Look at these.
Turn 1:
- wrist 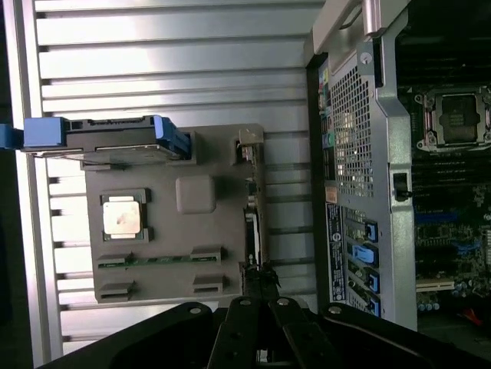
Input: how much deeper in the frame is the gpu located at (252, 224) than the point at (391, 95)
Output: 7.4cm
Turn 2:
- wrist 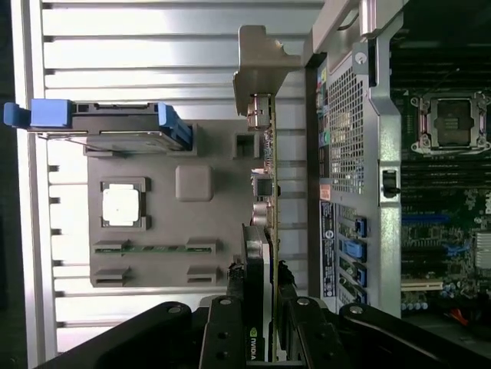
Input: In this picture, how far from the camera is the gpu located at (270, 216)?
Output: 14.9cm
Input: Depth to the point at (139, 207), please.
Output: 36.0cm
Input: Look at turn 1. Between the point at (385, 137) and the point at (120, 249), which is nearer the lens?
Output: the point at (385, 137)
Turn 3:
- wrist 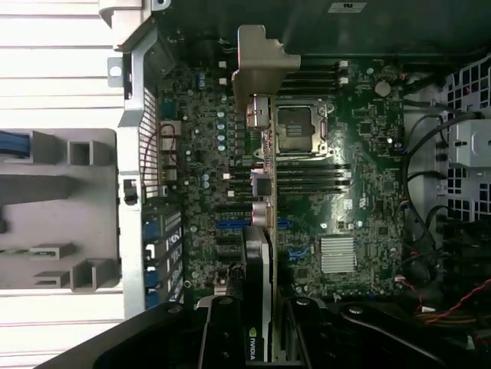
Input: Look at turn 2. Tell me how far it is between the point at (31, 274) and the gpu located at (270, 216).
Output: 37.7cm
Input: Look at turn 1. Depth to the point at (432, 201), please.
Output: 36.3cm
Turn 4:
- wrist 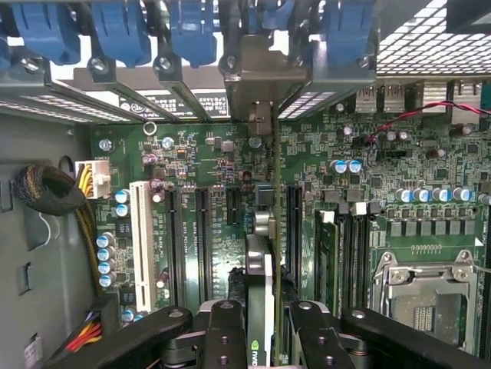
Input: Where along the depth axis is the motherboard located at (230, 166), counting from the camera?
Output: 20.4cm
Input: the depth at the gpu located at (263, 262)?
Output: 13.4cm
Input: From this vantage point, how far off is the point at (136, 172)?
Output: 20.3cm
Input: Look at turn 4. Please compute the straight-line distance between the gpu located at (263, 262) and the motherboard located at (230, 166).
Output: 8.6cm
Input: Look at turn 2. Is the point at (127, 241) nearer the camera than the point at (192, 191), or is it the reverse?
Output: the point at (192, 191)
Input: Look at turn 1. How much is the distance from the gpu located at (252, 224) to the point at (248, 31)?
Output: 23.8cm
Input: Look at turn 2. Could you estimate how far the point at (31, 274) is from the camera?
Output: 37.9cm
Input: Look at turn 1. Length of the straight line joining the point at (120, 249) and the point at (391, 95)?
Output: 32.6cm
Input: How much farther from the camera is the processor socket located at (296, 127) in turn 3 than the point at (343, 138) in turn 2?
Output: 8.9cm
